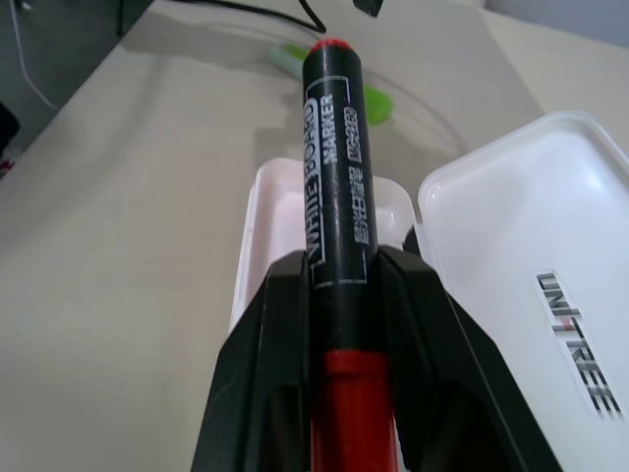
[request] Check whether the distance from the camera to the spot at pixel (x=331, y=147) exceeds 7 centimetres.
[reply] yes
[request] The spot at pixel (x=613, y=328) is how far from the camera? (Unit: cm) Just the number.
[reply] 14.9
[request] Guess how far the spot at pixel (x=343, y=444) is from the lens. (Unit: cm) Just the number.
[reply] 7.2
